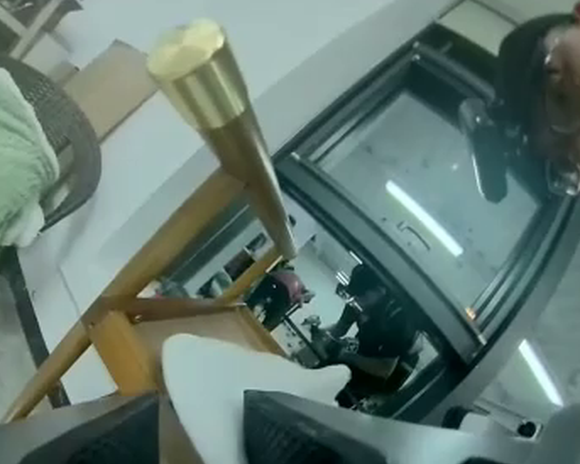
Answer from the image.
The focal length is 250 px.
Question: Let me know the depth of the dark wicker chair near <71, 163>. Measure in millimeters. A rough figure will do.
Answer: 575

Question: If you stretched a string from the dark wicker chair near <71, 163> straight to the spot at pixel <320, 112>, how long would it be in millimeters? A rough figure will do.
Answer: 838

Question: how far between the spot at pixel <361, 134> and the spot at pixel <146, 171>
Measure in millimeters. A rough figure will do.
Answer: 880

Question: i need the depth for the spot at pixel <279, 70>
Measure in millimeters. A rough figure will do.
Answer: 676

